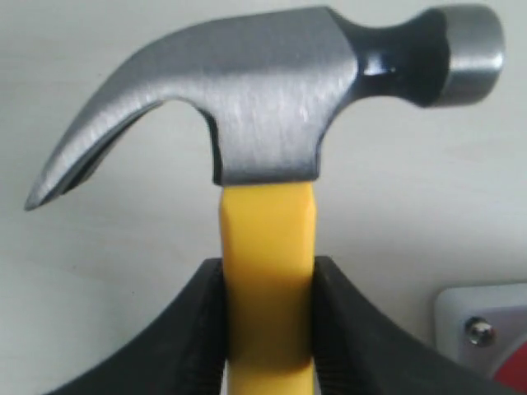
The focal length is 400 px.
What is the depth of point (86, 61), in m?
0.169
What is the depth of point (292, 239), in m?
0.093
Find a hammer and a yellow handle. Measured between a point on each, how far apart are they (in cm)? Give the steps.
Hammer: at (269, 78), depth ≈ 8.3 cm
Yellow handle: at (268, 220), depth ≈ 9.2 cm
Difference in the image plane ≈ 3.0 cm
Depth difference = 9.2 - 8.3 = 0.9 cm
Distance = √(difference in the image plane² + depth difference²) = √(3.0² + 0.9²) = 3.1 cm
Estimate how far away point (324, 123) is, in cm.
8.7
